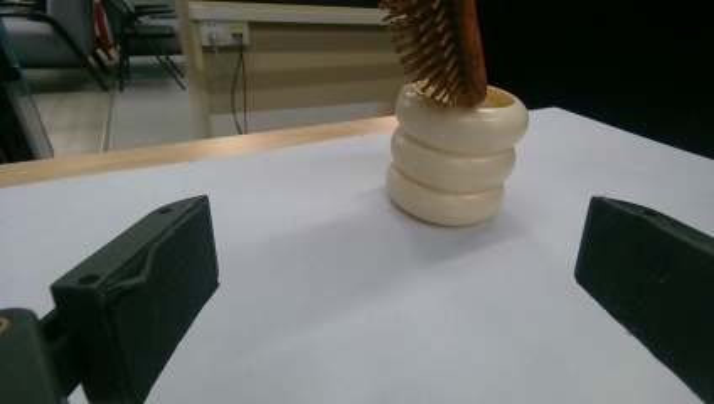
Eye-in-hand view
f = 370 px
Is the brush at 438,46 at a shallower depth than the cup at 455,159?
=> yes
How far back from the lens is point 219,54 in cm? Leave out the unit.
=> 138.8
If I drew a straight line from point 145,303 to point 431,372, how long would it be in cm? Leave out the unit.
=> 16.2
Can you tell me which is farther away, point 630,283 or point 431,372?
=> point 431,372
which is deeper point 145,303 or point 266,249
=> point 266,249
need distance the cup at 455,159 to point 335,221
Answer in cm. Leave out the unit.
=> 10.5
